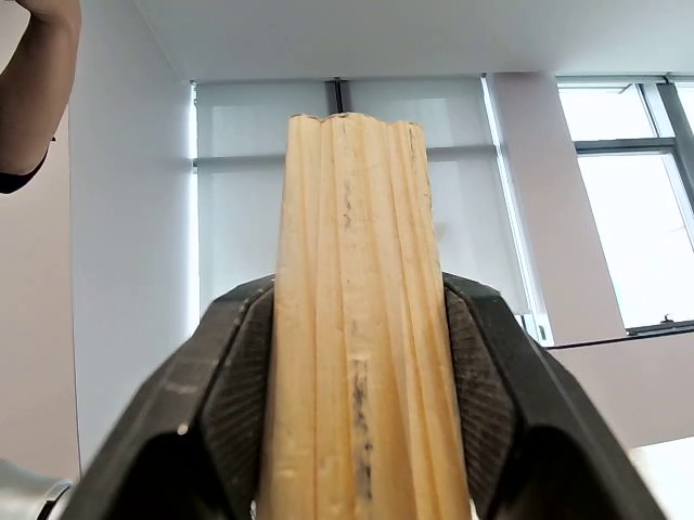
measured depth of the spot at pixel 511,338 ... 2.4 inches
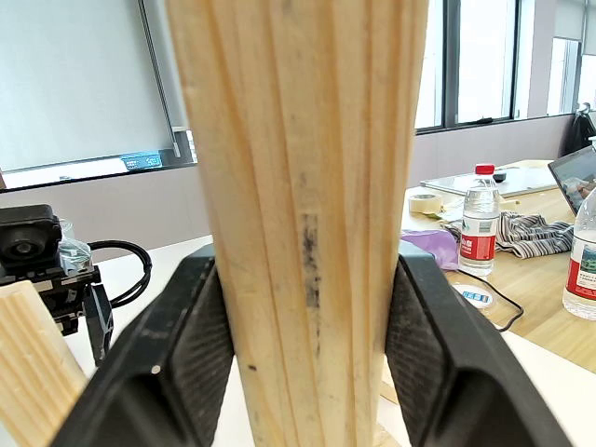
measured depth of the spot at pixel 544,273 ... 22.0 inches
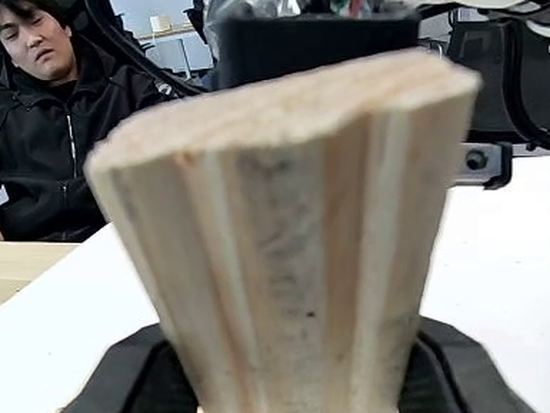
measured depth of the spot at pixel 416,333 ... 3.0 inches
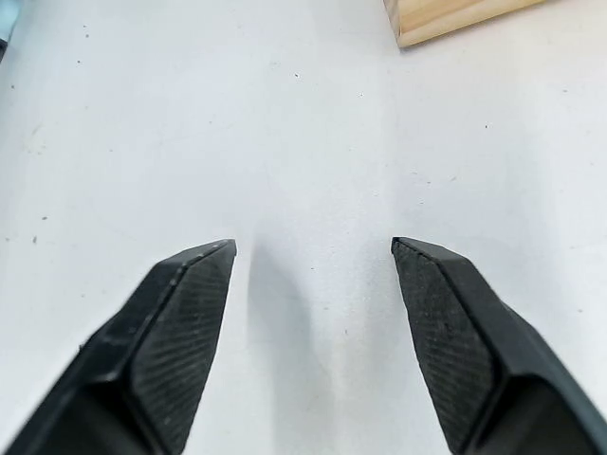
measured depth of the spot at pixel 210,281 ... 3.2 inches
